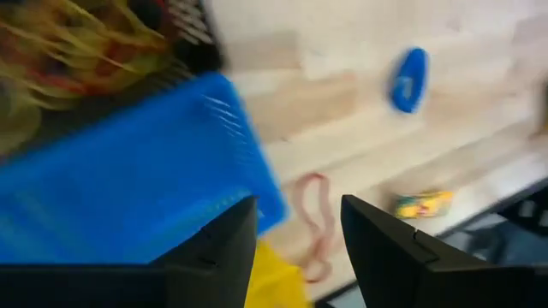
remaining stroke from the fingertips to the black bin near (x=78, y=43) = 7.3 cm
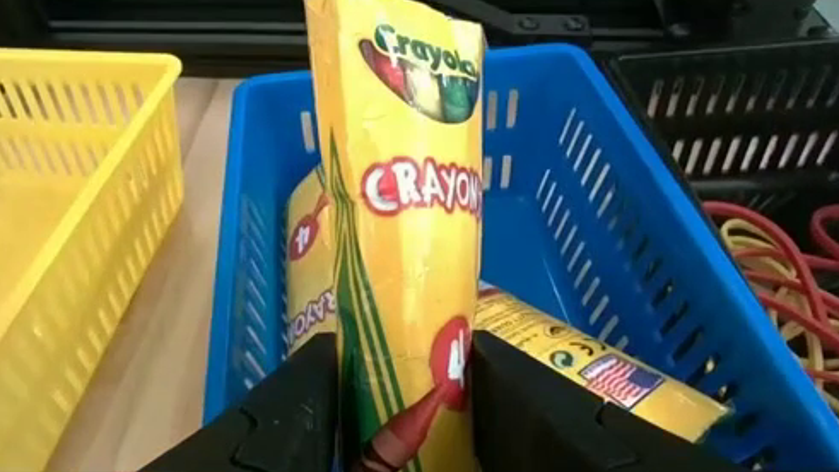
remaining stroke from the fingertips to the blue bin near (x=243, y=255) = 3.4 cm
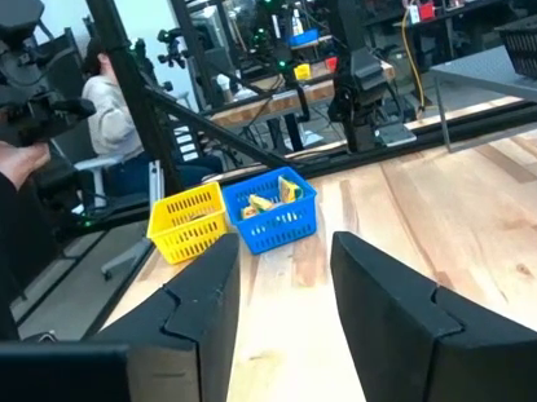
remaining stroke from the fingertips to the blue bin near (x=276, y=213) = 38.8 cm
